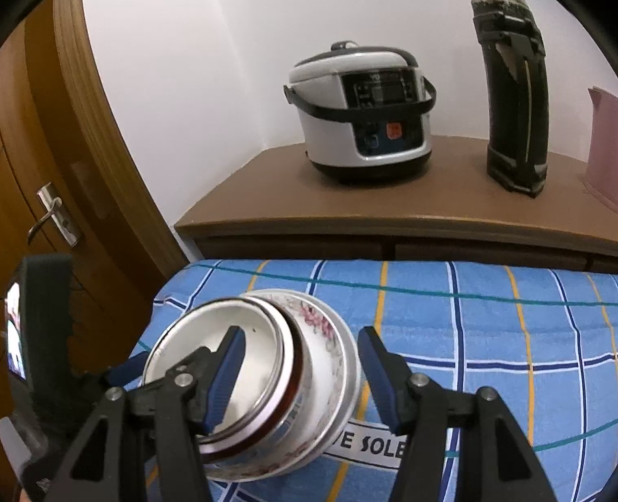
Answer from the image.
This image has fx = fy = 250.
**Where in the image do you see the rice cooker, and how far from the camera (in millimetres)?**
(363, 125), 285 mm

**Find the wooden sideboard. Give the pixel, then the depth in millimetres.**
(428, 218), 266 mm

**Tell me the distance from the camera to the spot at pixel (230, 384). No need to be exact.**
84 mm.

